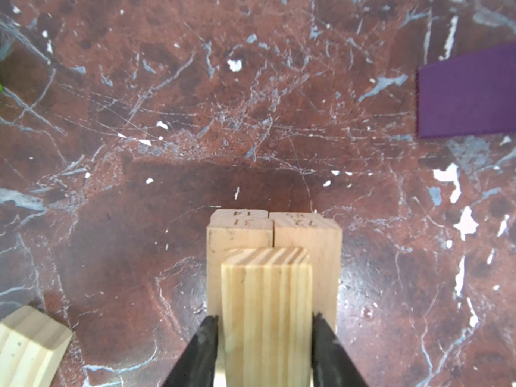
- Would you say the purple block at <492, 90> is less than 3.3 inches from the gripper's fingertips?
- no
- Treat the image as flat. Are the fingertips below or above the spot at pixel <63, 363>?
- The fingertips appear above the spot at pixel <63, 363> in the image.
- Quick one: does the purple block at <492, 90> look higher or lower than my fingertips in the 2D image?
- In the 2D image, the purple block at <492, 90> appears higher than the fingertips.
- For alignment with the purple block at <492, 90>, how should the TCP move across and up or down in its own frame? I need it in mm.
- Shift 88 millimetres right and 75 millimetres up.
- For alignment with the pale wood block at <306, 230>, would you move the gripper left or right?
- The answer is right.
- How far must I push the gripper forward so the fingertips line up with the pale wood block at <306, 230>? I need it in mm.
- That'd be 14 millimetres.
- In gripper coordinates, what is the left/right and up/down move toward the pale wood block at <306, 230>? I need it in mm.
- Shift 18 millimetres right and 32 millimetres up.
